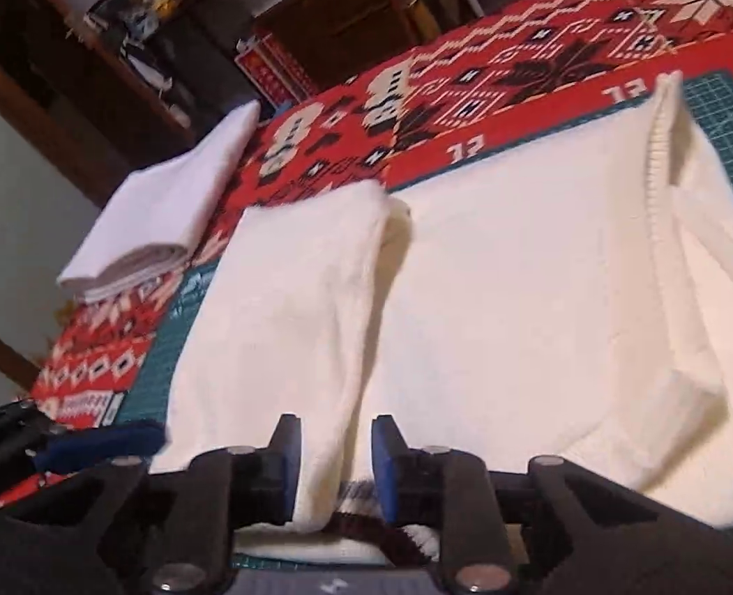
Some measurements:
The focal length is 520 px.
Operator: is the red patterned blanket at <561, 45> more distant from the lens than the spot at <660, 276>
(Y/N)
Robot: Y
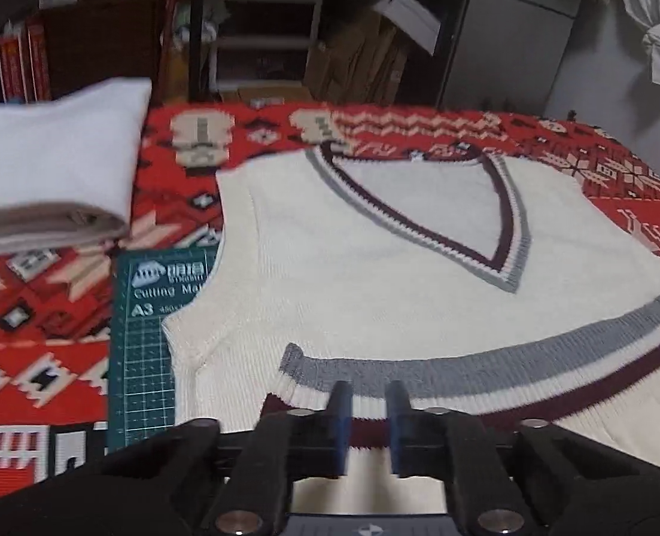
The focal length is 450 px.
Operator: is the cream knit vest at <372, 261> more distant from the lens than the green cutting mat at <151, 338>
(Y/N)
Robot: Y
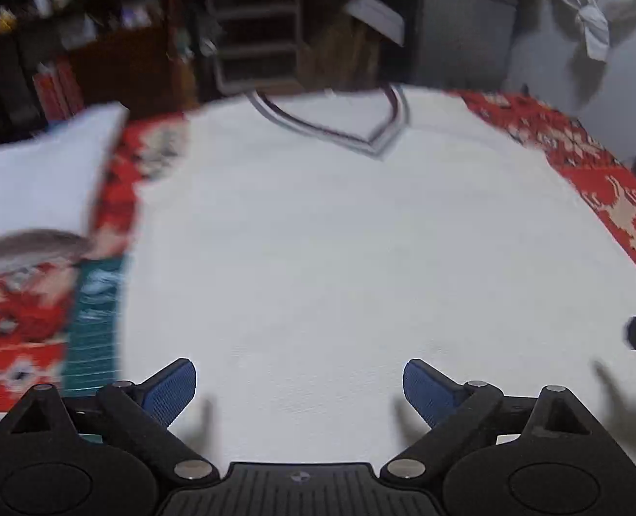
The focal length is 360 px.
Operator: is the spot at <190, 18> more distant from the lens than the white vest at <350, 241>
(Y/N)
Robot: Y
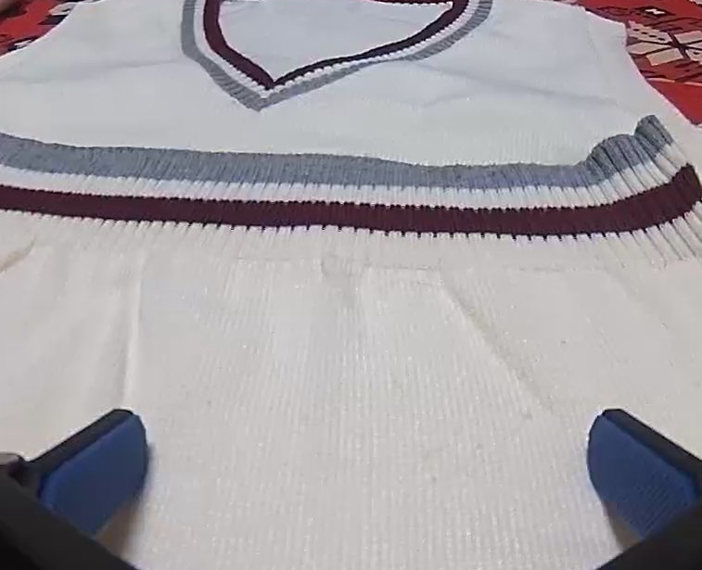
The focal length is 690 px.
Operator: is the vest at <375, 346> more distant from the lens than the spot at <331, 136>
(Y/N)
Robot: N
